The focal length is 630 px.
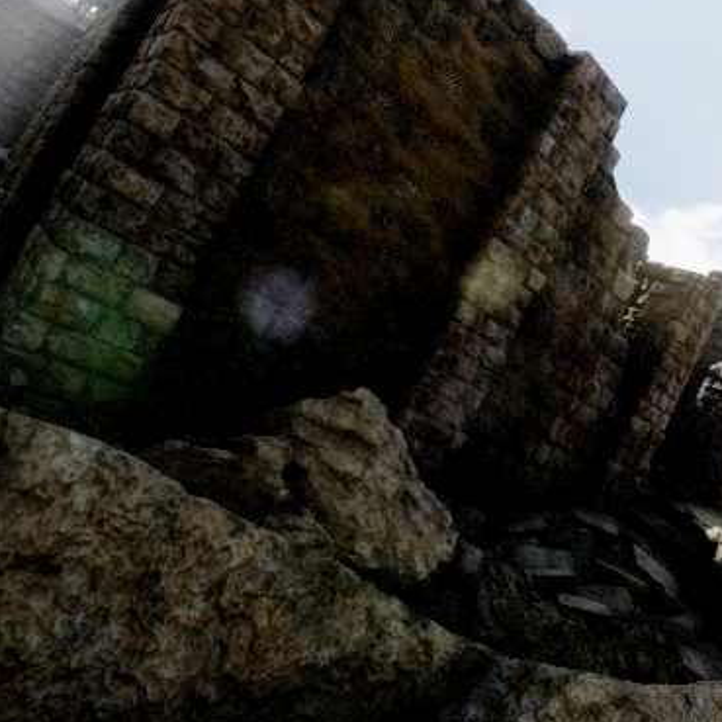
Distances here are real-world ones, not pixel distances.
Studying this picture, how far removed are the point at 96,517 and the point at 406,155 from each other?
5334 mm

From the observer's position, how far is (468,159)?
818cm

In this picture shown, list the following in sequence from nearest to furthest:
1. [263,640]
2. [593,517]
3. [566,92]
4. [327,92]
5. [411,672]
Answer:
[263,640] → [411,672] → [327,92] → [566,92] → [593,517]

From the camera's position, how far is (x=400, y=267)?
815 cm

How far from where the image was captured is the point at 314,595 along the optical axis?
549 cm

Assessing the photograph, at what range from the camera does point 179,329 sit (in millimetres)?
6925

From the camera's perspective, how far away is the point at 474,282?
8.53 metres

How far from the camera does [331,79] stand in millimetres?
6905

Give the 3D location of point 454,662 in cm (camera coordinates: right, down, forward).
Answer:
(88, 269, 599)

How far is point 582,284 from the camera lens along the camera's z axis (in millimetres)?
10292

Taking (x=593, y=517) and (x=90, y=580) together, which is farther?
(x=593, y=517)

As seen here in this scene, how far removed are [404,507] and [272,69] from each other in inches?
182

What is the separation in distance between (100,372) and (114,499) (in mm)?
2068

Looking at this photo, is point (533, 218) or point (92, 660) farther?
point (533, 218)

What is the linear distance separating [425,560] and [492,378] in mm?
3819

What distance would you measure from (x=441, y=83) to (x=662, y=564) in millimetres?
8704

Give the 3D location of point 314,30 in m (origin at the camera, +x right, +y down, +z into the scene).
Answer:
(-0.49, -3.53, 6.35)

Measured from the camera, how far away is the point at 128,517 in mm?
4784

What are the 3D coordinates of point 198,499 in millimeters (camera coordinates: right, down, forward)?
(-1233, 1036, 5078)

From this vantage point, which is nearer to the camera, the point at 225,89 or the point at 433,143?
the point at 225,89

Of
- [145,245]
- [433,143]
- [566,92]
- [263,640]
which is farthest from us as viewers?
[566,92]

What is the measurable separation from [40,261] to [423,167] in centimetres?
452

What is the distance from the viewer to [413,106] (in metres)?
7.55
